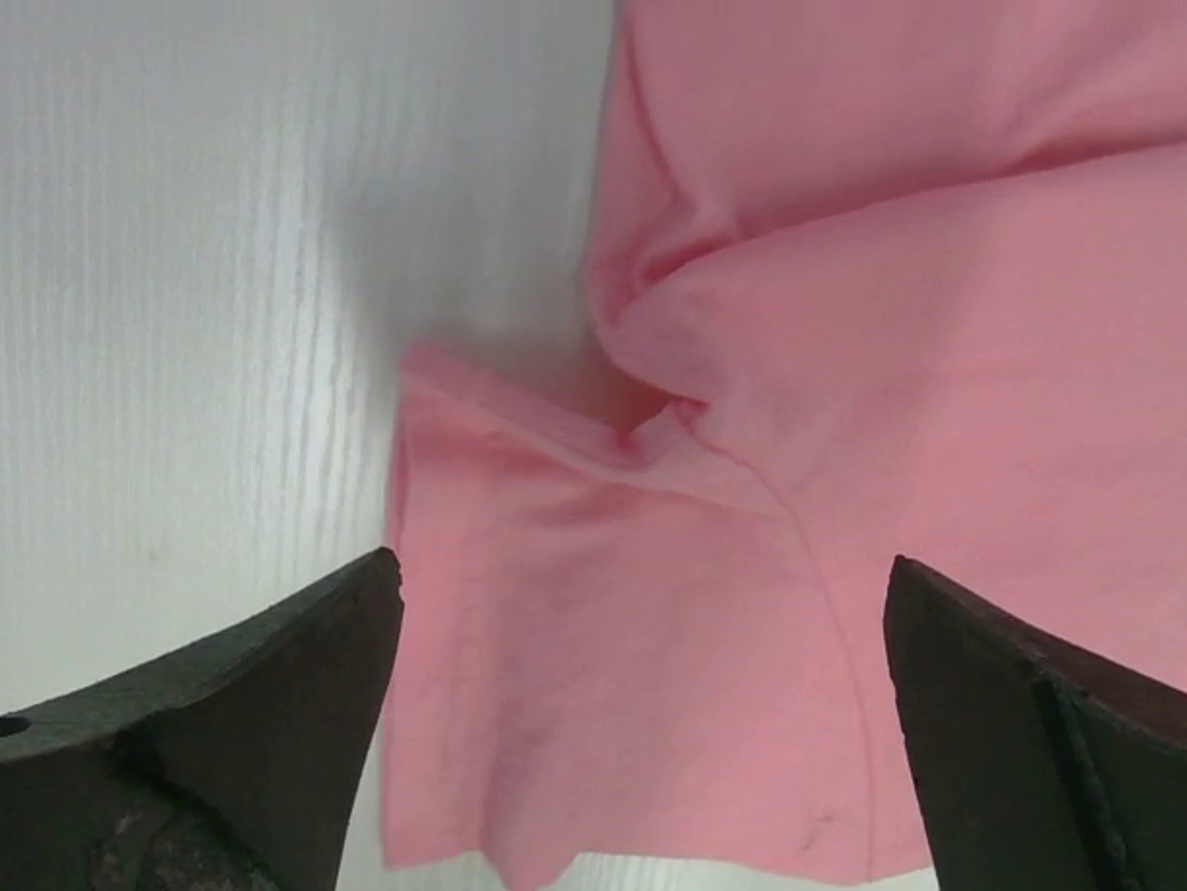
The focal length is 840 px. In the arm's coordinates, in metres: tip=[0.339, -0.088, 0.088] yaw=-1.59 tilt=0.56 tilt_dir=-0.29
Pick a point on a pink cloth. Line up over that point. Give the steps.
Pink cloth: pixel (1024, 267)
Going straight down, the gripper lands at: (592, 442)
Error right in the image ≈ 0.114 m
Error up in the image ≈ 0.044 m
Image right, in the arm's axes = (cos(yaw), sin(yaw)) = (cos(-1.59), sin(-1.59)) = (-0.019, -1.000)
Image up, in the arm's axes = (-sin(yaw), cos(yaw)) = (1.000, -0.019)
Move = error right * image right + error up * image up = 0.114 * (-0.019, -1.000) + 0.044 * (1.000, -0.019) = (0.042, -0.115) m
Target = tip + move = (0.339, -0.088) + (0.042, -0.115) = (0.381, -0.203) m
Distance to move = sqrt(0.042^2 + (-0.115)^2) = 0.122 m
Already lined up (within 0.02 m)? 0.122 >= 0.02, so no
